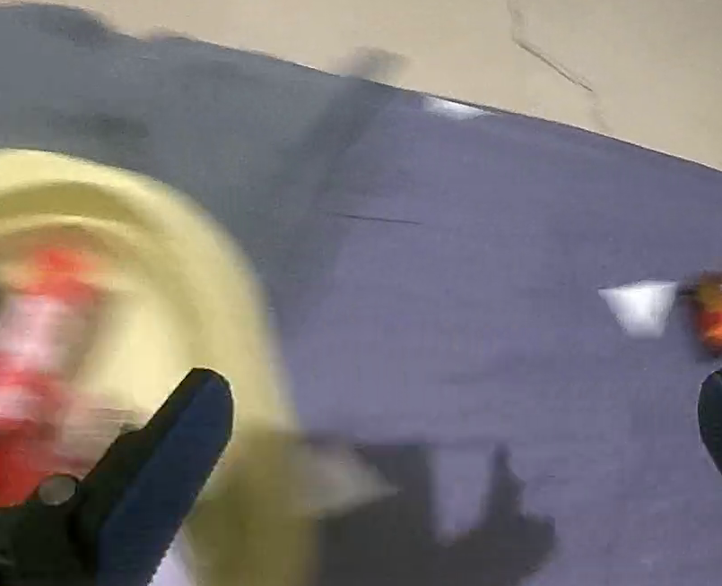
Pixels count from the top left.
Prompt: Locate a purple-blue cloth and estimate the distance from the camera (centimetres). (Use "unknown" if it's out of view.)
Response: (469,271), 30.6cm

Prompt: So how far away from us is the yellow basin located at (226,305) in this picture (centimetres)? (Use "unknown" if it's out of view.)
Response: 25.4cm or so.

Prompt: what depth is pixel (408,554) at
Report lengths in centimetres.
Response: 26.0cm, roughly.

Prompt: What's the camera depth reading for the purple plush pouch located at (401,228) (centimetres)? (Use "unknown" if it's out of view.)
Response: unknown

